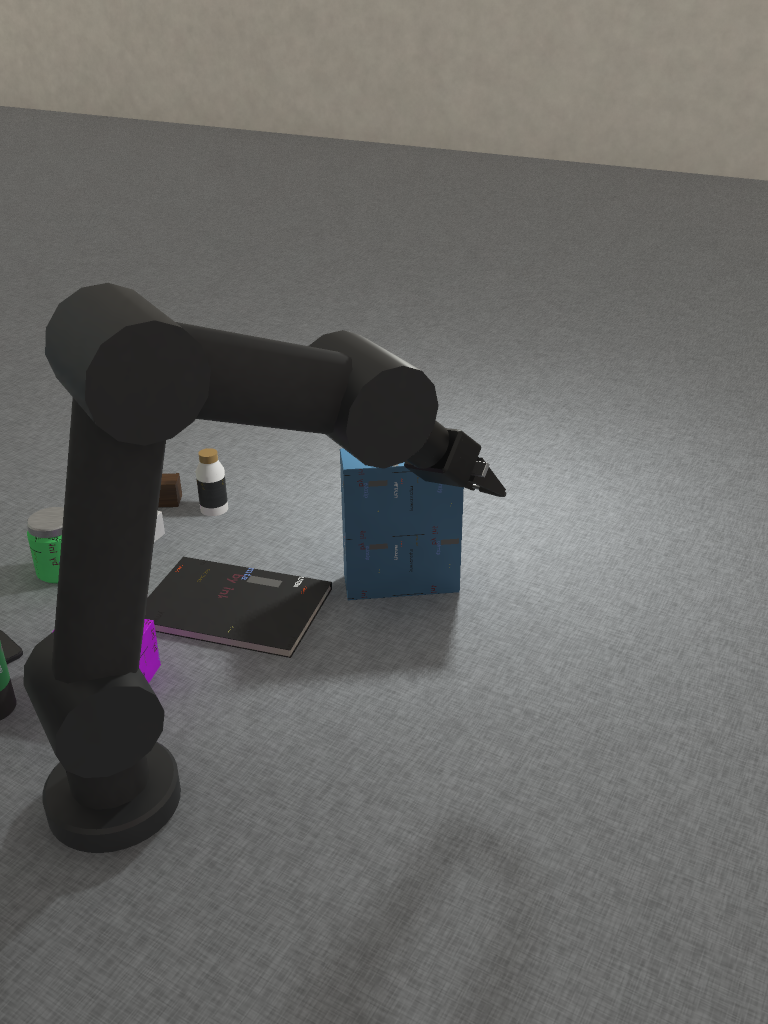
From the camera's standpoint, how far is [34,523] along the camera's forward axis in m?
1.375

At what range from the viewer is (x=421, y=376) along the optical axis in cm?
94.8

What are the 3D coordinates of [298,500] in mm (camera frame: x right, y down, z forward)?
(-144, -19, 1613)

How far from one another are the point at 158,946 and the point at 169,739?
274 millimetres

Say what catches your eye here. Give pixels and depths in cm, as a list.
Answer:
- box (398, 532): 131.8 cm
- book (236, 606): 133.6 cm

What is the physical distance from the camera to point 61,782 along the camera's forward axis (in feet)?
3.383

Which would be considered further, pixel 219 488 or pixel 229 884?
pixel 219 488

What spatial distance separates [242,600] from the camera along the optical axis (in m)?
1.348

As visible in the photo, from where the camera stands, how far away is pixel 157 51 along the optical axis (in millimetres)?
4788

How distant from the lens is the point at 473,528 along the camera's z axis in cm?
153.2

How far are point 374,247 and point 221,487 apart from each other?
1584 millimetres

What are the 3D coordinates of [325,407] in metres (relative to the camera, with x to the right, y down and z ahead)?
(-0.056, -0.100, 0.923)

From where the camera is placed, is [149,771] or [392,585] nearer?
[149,771]

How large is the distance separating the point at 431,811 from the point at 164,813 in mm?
284

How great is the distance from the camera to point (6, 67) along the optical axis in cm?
533.4

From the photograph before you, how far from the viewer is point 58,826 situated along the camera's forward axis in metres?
0.987

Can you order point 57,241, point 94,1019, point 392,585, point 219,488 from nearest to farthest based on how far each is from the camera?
point 94,1019 < point 392,585 < point 219,488 < point 57,241

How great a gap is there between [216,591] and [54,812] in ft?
1.422
